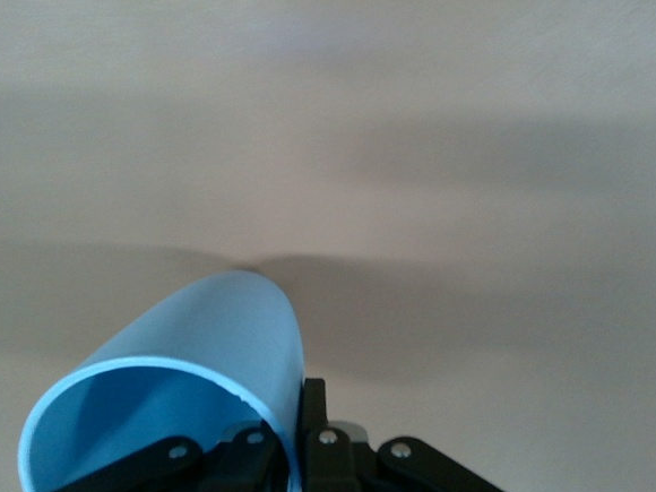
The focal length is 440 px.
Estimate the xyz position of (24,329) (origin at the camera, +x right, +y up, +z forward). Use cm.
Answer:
(-17.8, -4.9, 25.5)

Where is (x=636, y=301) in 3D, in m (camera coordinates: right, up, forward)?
(0.171, -0.031, 0.239)

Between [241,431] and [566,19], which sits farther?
[566,19]

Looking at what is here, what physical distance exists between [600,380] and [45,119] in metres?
0.335

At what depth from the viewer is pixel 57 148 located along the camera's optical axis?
0.708 feet

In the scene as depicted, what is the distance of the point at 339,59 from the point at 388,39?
0.023 meters

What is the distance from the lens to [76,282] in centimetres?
24.3

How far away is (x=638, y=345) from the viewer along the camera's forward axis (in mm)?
250

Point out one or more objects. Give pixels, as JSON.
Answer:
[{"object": "cup", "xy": [183, 380]}]

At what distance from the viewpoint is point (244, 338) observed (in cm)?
13.2

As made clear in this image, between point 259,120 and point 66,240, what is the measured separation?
124 millimetres

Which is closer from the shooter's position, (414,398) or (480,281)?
(480,281)

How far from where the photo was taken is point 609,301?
0.240 metres

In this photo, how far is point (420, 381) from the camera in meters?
0.262

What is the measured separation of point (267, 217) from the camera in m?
0.226

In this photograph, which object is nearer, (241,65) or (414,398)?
(241,65)

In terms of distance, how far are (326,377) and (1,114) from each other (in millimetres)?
217

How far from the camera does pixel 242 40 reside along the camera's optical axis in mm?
196
